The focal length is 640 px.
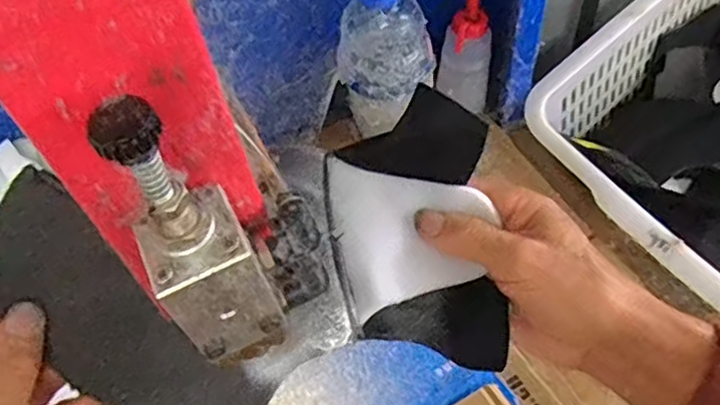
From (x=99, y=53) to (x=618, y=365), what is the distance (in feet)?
0.921

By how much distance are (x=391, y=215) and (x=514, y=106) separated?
1.053ft

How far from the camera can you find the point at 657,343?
0.313 m

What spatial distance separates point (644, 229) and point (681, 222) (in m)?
0.113

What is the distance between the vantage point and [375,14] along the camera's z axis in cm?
52.4

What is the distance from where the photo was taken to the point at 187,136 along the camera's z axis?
0.213 m

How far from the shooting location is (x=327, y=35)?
0.598m

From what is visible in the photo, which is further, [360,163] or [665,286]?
[665,286]

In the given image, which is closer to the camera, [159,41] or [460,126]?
[159,41]

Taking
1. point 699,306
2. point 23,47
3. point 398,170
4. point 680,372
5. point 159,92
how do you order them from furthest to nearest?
1. point 699,306
2. point 398,170
3. point 680,372
4. point 159,92
5. point 23,47

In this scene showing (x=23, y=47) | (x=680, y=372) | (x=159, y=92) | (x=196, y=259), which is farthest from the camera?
(x=680, y=372)

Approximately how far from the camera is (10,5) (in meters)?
0.156

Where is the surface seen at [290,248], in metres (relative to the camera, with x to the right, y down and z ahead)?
(-0.027, 0.018, 0.250)

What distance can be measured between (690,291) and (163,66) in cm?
48.6

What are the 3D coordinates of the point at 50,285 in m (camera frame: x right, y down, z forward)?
(-0.152, 0.041, 0.315)

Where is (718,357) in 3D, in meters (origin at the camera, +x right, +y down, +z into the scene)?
(0.171, 0.074, 0.306)

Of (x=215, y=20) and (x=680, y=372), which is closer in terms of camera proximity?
(x=680, y=372)

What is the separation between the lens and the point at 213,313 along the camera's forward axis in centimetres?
23.4

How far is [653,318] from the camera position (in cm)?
31.7

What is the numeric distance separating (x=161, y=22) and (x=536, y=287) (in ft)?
0.725

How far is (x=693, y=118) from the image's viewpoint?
0.724 metres

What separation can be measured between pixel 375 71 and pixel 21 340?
1.160 feet

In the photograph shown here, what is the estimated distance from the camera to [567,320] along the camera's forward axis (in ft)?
1.045
